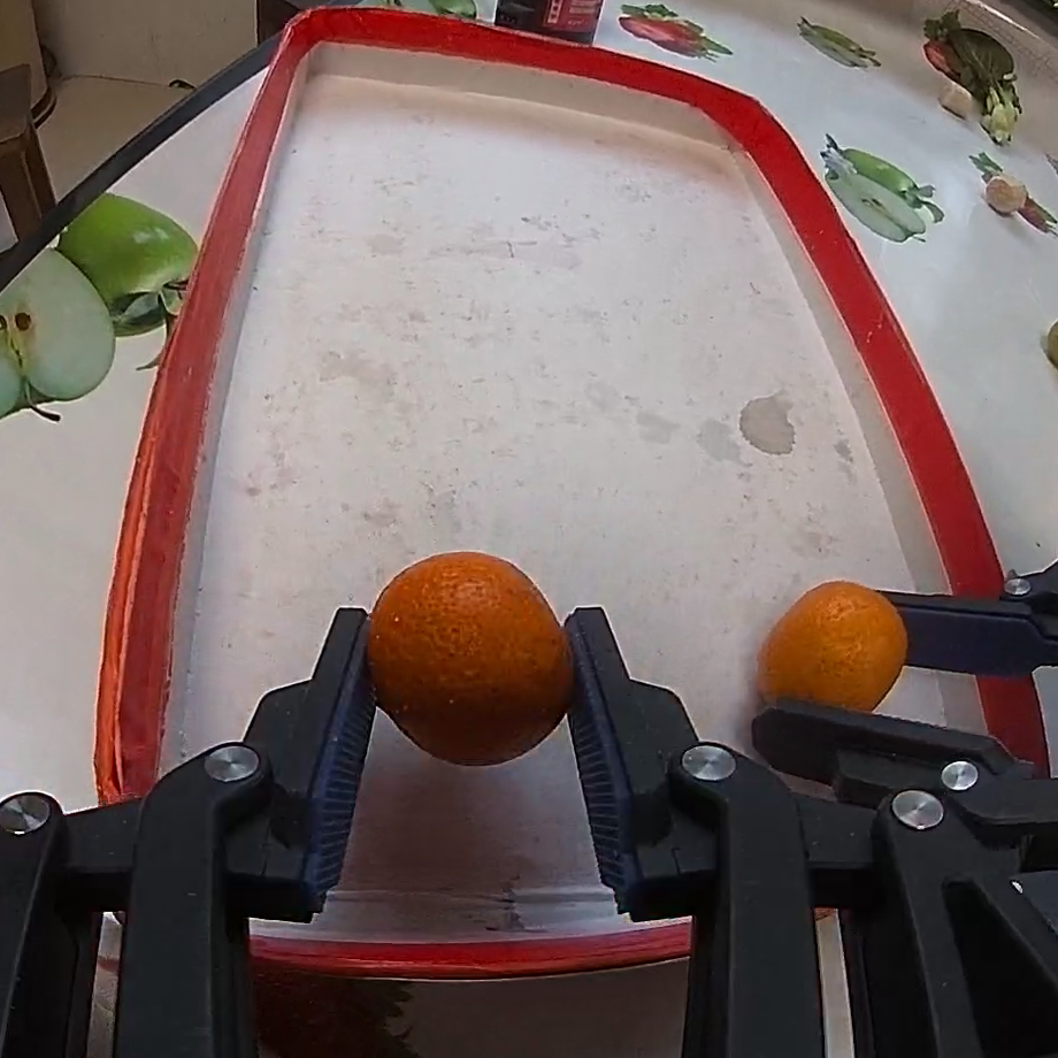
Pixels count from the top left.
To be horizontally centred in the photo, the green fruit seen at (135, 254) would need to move right.
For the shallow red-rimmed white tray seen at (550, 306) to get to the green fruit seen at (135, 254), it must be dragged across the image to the left.
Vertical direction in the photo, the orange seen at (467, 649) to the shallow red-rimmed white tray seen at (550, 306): up.
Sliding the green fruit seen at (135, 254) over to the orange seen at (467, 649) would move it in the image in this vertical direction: down.
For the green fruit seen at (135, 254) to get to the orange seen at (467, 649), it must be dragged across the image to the right.
